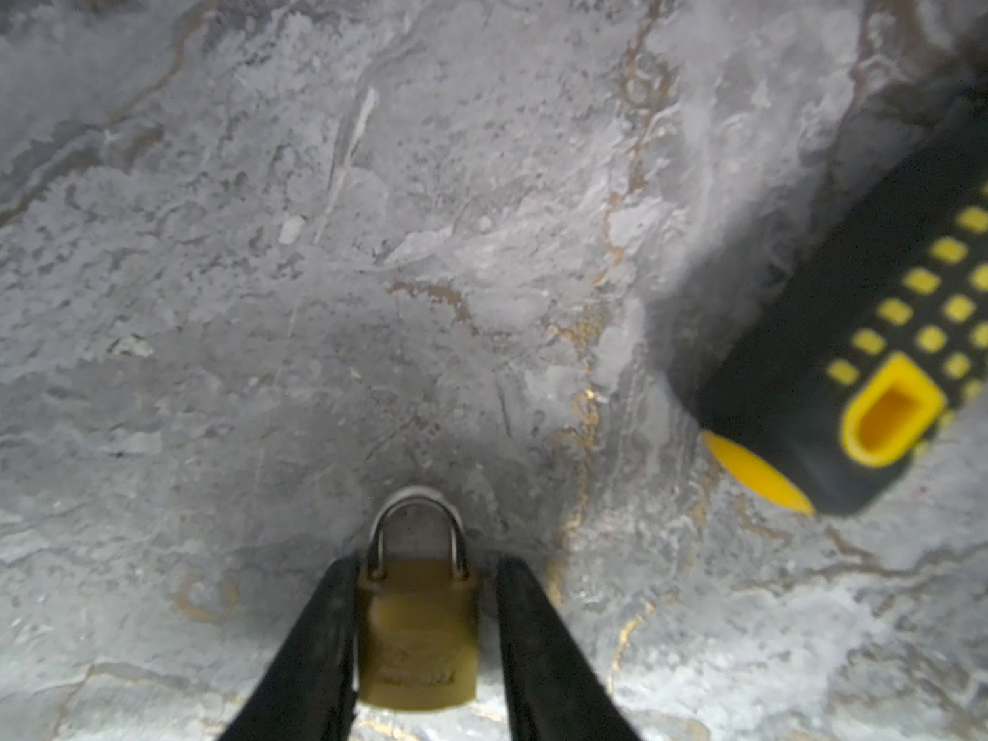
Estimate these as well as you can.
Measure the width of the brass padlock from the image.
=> 0.9 inches
